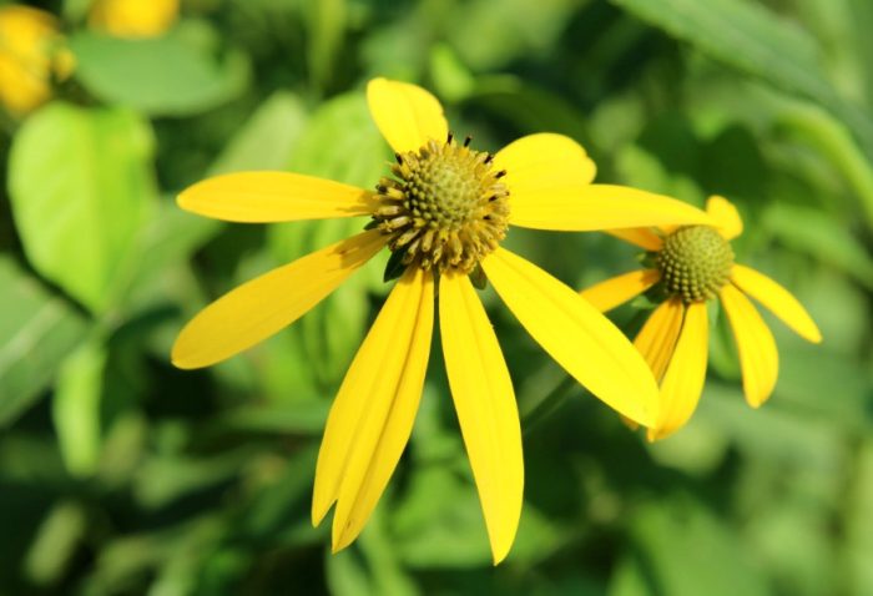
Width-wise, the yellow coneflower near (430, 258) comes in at 8 centimeters.
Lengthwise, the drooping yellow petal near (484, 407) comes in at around 4 centimeters.
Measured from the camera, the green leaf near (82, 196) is 30 centimeters away.
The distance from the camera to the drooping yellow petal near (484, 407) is 23 centimeters.
